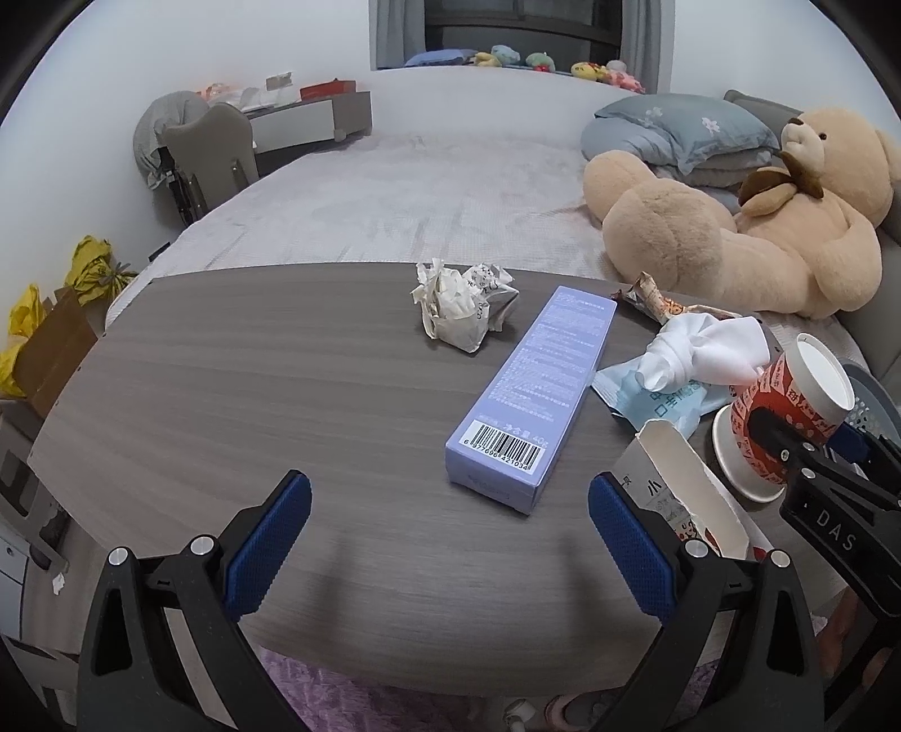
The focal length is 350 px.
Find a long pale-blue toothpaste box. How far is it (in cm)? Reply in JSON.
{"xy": [502, 451], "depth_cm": 14.1}
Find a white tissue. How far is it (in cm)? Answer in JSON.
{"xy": [705, 349], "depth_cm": 16.6}
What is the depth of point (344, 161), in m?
1.004
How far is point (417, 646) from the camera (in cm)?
11.2
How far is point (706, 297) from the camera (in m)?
0.383
